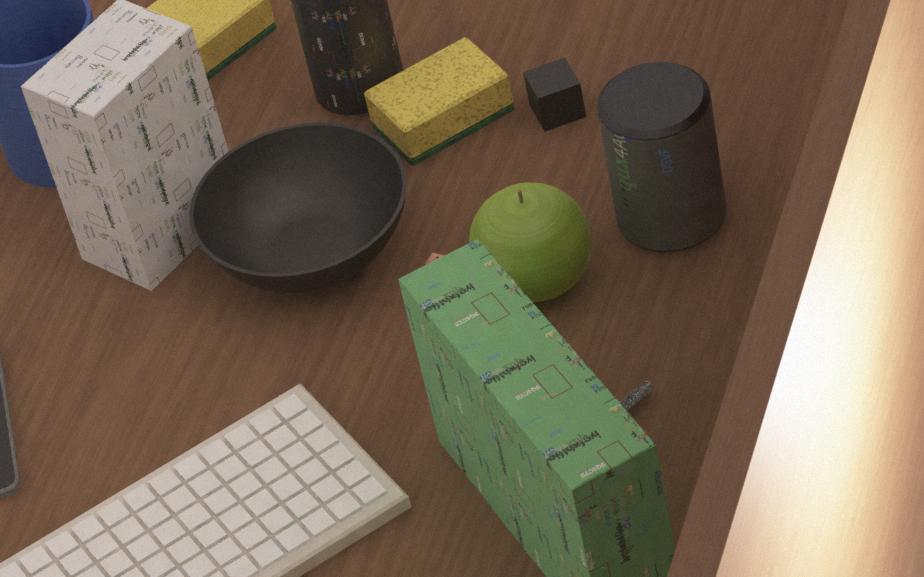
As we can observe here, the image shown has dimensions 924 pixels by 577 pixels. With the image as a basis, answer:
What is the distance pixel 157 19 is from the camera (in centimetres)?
201.3

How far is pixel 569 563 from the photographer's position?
176.4cm

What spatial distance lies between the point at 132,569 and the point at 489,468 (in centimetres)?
23.1

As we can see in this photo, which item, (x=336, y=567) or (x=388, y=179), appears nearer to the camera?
(x=336, y=567)

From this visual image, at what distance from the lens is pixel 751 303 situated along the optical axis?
1966 mm

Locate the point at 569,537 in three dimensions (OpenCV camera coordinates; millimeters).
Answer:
(62, 143, 1734)

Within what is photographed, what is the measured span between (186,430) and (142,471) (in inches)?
1.64

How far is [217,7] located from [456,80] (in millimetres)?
212

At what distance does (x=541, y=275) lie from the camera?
1953 mm

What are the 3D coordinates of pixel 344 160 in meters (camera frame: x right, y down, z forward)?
(-0.081, -0.088, 2.086)

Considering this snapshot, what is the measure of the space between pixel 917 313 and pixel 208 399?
54.7cm

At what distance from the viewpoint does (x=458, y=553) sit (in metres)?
1.857

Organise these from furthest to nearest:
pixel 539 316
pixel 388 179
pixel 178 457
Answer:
1. pixel 388 179
2. pixel 178 457
3. pixel 539 316

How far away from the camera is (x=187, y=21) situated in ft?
7.262

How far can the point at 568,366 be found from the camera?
1747 millimetres

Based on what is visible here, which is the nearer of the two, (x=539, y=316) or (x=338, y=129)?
(x=539, y=316)

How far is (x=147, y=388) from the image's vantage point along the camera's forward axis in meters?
2.002

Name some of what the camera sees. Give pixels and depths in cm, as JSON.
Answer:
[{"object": "bowl", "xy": [299, 206], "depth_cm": 209.4}, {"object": "can", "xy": [662, 156], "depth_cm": 194.6}]
